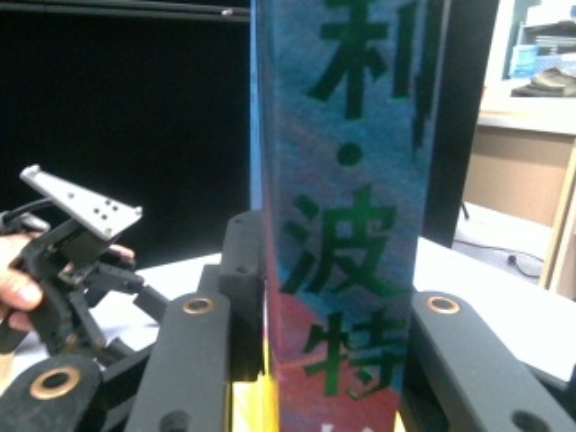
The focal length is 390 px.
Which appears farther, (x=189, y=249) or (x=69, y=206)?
(x=189, y=249)

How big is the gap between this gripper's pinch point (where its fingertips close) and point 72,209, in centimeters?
21.1

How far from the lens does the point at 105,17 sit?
3.200ft

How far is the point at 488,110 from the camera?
1633 mm

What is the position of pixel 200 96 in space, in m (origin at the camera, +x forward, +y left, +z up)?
(1.163, 0.264, 0.360)

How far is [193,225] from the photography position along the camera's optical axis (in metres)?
1.258

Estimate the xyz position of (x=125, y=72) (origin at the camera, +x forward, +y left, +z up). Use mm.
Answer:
(1034, 444, 390)

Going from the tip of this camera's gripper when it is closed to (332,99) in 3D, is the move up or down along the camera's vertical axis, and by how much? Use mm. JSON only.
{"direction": "up", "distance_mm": 20}

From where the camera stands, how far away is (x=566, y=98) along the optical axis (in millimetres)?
1677

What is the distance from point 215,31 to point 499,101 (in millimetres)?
1248

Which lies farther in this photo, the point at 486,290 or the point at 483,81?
the point at 483,81

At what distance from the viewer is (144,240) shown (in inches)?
46.50

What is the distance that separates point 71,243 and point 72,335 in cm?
6.5

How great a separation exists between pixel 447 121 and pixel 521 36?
12.239 feet

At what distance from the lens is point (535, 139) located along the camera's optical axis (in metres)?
1.516

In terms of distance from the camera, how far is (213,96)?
118.3cm

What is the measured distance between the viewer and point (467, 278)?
0.462 meters

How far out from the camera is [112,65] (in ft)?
3.325

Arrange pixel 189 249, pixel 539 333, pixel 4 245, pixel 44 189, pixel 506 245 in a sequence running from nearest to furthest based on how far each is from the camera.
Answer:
pixel 44 189 → pixel 4 245 → pixel 539 333 → pixel 189 249 → pixel 506 245

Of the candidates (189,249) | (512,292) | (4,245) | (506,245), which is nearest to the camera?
(4,245)

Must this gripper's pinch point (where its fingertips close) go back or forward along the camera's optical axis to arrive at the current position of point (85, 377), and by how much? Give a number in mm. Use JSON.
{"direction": "back", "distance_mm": 57}

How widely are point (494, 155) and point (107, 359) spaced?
68.08 inches

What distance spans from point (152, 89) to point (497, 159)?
1.363 metres

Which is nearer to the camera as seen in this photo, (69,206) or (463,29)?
(69,206)

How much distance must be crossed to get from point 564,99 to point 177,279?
184.4 cm

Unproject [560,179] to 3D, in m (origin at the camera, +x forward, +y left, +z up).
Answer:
(1.482, -0.984, 0.134)

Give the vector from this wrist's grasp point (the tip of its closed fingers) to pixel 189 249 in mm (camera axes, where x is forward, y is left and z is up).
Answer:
(1159, 325, -103)
